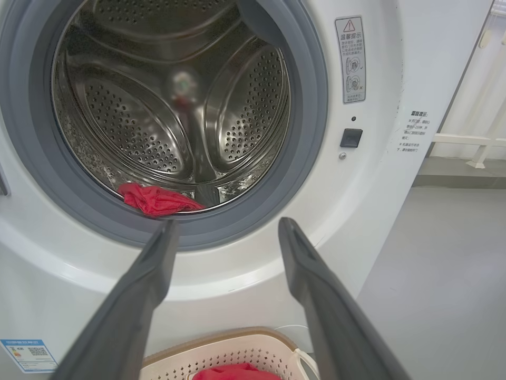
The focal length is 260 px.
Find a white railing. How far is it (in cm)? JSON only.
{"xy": [505, 117], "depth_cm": 129.3}
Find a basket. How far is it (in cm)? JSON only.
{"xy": [256, 346], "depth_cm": 45.1}
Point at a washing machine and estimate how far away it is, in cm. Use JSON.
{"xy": [261, 106], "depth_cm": 58.4}
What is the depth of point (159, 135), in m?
0.629
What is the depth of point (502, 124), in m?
1.316
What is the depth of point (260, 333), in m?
0.438
